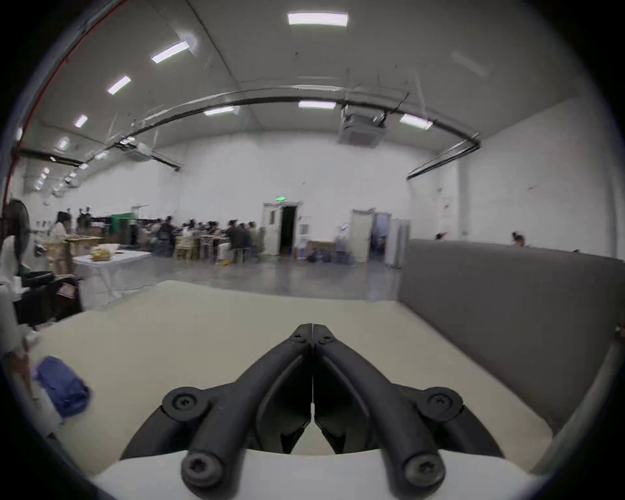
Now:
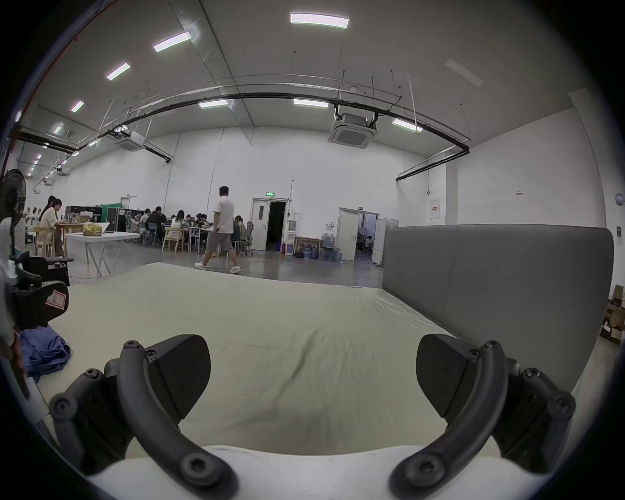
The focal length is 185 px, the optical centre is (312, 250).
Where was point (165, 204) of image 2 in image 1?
[176, 212]
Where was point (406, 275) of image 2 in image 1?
[423, 290]
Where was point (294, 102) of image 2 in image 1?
[300, 104]
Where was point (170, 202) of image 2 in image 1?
[181, 210]
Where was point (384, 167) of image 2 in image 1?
[394, 166]
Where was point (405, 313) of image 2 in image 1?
[422, 332]
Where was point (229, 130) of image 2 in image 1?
[237, 135]
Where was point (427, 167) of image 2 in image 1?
[438, 164]
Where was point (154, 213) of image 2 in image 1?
[164, 223]
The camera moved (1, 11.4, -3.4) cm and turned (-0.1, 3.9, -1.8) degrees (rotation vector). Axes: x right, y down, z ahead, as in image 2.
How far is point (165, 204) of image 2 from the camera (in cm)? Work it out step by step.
Same point in image 1: (176, 212)
Lens distortion: too large to triangulate
Depth ≈ 652.0 cm
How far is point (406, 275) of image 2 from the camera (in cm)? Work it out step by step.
Same point in image 1: (423, 290)
Lens distortion: too large to triangulate
Depth ≈ 110.9 cm
